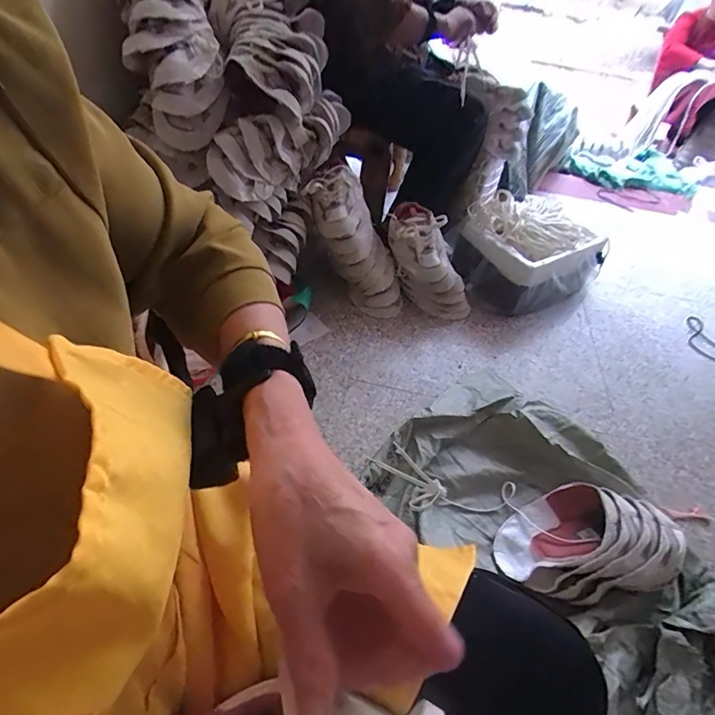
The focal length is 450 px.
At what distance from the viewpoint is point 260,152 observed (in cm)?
75.0

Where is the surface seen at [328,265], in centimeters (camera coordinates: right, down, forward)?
(-6.3, -20.2, 98.1)

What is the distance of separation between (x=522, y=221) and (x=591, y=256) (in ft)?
0.608

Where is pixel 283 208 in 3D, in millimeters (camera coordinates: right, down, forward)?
(-147, -295, 887)

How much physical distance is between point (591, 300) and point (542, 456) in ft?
1.536

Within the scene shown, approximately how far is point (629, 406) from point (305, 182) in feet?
2.566

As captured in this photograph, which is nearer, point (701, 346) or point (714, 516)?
point (714, 516)

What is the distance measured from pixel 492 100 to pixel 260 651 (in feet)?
3.078

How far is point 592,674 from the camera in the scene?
462 millimetres

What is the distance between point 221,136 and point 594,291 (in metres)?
0.843

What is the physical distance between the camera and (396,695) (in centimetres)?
22.7

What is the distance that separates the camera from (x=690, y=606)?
58.9cm

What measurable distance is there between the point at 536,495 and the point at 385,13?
0.893 m

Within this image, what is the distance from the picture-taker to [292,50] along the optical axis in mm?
710

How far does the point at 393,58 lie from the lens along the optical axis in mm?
885

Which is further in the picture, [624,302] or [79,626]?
[624,302]

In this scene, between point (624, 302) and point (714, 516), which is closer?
point (714, 516)

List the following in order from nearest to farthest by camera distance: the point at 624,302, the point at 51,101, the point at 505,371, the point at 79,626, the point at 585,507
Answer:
the point at 79,626
the point at 51,101
the point at 585,507
the point at 505,371
the point at 624,302

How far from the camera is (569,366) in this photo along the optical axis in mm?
924

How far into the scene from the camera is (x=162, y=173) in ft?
0.910

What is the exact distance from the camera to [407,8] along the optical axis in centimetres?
80.4

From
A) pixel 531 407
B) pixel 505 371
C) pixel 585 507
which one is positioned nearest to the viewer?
pixel 585 507

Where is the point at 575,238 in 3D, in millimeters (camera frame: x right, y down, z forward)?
(447, -244, 923)
